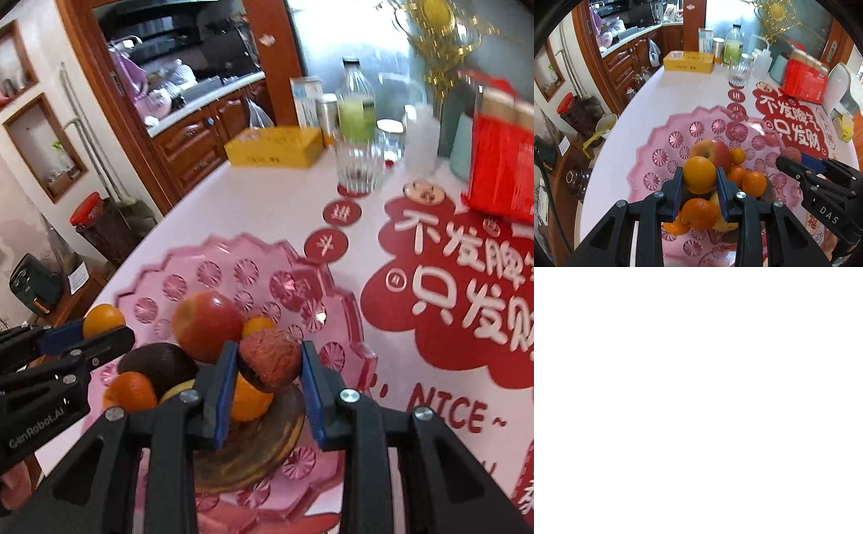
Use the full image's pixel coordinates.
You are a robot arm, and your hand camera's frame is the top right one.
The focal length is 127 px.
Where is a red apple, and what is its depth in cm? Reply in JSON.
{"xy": [717, 151], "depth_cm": 18.9}
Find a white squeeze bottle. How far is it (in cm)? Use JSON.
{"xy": [762, 61], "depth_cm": 36.9}
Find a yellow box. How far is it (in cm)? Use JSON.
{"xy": [688, 61], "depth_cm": 38.8}
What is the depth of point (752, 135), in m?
0.229
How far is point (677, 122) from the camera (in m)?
0.220
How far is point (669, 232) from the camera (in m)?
0.130
